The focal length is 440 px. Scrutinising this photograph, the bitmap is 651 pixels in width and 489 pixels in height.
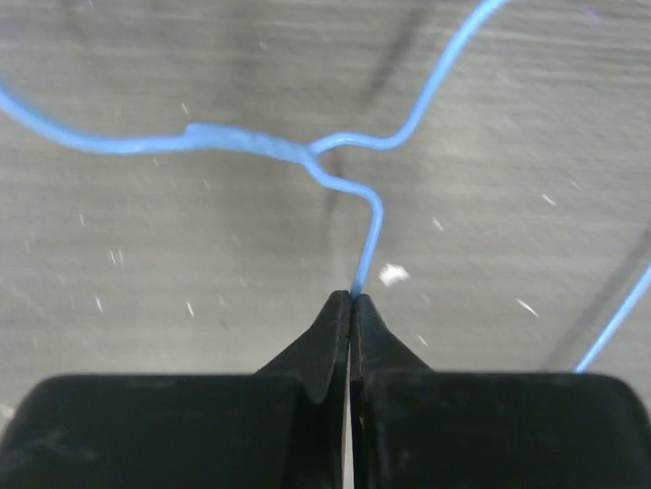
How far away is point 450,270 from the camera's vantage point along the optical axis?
0.179 metres

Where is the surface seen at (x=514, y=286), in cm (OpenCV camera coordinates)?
(8.2, 1.8, 18.4)

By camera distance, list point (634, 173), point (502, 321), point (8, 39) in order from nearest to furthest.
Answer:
1. point (8, 39)
2. point (634, 173)
3. point (502, 321)

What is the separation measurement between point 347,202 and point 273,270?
0.132ft

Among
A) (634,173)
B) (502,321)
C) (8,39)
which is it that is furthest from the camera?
(502,321)

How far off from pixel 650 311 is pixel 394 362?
175 mm

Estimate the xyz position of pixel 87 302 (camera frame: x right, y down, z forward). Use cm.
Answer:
(-9.3, 2.3, 17.8)

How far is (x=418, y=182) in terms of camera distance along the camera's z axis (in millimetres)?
162

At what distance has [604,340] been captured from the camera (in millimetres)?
199

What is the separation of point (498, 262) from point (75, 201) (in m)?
0.162

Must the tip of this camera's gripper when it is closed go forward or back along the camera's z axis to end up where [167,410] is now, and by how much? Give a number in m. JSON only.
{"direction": "back", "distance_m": 0.116}

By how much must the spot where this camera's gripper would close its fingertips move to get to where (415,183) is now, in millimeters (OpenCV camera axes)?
(26, -42, 13)

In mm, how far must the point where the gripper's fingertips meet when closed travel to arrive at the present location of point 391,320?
46

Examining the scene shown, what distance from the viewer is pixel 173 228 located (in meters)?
0.166

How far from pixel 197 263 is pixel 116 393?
0.468ft

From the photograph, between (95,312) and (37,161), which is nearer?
(37,161)

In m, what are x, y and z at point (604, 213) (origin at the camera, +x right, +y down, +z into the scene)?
(0.114, -0.013, 0.170)

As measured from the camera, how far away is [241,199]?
6.39 inches

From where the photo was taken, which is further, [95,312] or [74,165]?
[95,312]

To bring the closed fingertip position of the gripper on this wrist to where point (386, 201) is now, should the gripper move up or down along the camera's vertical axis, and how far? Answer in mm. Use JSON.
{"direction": "up", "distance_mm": 36}

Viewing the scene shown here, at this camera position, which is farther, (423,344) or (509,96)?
(423,344)

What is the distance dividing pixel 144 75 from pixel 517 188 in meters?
0.136

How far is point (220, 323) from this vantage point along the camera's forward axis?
0.185m

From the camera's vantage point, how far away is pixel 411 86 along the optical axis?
0.147m

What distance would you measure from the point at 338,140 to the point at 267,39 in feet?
0.127

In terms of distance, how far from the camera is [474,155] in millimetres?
158

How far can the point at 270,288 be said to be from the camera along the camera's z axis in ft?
0.587
